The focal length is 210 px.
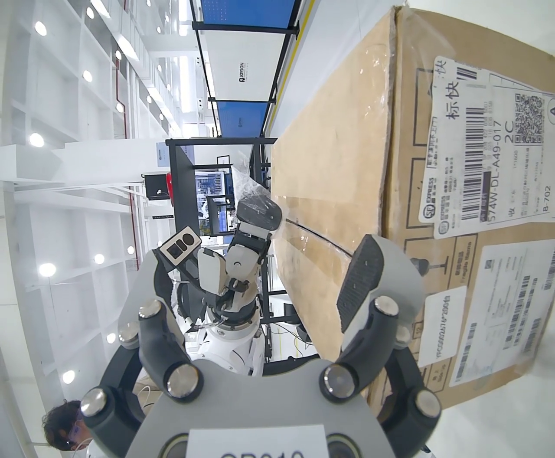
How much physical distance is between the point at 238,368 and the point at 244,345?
37mm

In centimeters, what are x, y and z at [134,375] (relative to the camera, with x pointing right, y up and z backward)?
(-4.6, -4.9, -6.9)

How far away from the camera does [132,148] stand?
146.48 inches

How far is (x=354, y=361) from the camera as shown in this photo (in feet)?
0.197

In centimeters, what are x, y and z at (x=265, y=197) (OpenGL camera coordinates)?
(-0.7, 3.7, -25.8)

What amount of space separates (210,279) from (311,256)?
92mm

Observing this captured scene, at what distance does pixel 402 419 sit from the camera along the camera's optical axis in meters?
0.060

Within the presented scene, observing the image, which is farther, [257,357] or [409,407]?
[257,357]

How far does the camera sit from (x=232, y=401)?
59 millimetres

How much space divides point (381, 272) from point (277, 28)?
9.985 feet

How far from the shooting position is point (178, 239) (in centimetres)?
28.3

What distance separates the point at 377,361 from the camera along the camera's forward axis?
60 millimetres

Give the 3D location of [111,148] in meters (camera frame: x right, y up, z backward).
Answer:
(-2.841, 1.432, -3.625)

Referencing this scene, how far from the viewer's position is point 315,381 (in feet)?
0.201

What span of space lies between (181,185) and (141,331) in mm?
902

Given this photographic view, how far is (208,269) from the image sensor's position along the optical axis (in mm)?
182

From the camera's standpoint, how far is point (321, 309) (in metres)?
0.173

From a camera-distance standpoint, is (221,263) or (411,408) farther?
(221,263)

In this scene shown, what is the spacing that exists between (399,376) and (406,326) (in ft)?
0.055

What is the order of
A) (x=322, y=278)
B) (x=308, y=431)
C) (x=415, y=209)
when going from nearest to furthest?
(x=308, y=431) < (x=415, y=209) < (x=322, y=278)

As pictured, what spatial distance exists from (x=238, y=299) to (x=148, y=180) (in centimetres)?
449.5

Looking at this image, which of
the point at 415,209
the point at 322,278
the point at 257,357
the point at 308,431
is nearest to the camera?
the point at 308,431

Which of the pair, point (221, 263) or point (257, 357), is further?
point (257, 357)
